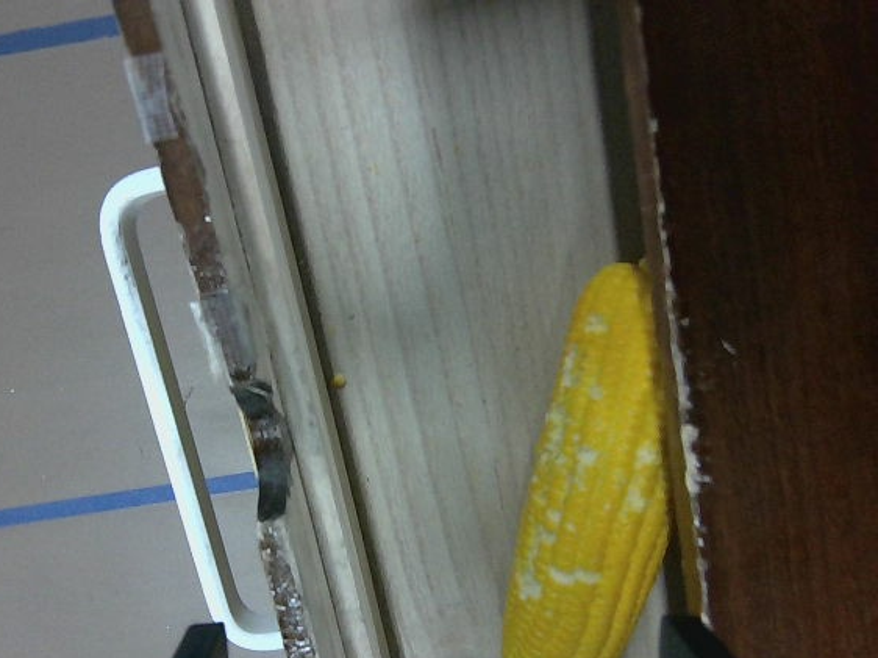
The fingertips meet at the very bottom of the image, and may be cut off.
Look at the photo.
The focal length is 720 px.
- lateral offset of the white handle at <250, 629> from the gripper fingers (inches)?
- 2.3 inches to the left.
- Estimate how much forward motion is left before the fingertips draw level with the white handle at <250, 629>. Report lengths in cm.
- 8.8 centimeters.
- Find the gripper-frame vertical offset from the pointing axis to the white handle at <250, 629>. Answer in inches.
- 1.6 inches down.
